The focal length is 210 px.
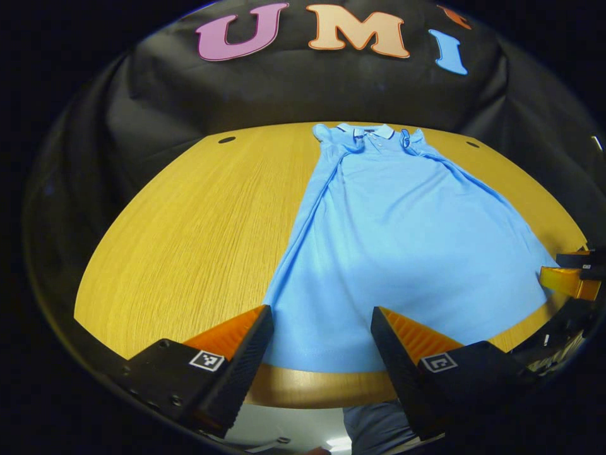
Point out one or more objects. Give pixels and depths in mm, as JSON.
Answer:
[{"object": "collar", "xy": [371, 132], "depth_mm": 455}, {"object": "round yellow wooden table", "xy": [198, 221], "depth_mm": 249}, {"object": "black cloth wall", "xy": [298, 95], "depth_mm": 507}, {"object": "light blue short-sleeved polo shirt", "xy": [400, 240], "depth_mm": 192}]

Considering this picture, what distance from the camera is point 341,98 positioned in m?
0.513

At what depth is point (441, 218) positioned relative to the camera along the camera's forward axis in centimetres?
20.9

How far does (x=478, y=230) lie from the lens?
187mm

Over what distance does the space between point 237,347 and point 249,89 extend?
702 millimetres

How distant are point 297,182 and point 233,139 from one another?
0.353 meters

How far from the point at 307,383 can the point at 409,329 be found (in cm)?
8.9

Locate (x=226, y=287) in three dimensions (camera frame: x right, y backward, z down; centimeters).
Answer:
(-7.4, -17.6, 6.4)

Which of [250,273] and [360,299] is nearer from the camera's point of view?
[360,299]

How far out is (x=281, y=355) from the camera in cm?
12.7

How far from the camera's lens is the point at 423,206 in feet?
0.743

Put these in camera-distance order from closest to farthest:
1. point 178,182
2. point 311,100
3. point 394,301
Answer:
point 394,301 → point 178,182 → point 311,100

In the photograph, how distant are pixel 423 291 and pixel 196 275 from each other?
0.223 metres

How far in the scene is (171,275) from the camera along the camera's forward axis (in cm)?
18.6

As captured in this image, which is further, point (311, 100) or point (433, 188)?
point (311, 100)

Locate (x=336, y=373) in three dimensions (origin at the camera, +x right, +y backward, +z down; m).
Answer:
(0.021, -0.111, 0.123)

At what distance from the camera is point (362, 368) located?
11.1 centimetres

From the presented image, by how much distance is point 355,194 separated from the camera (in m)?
0.256
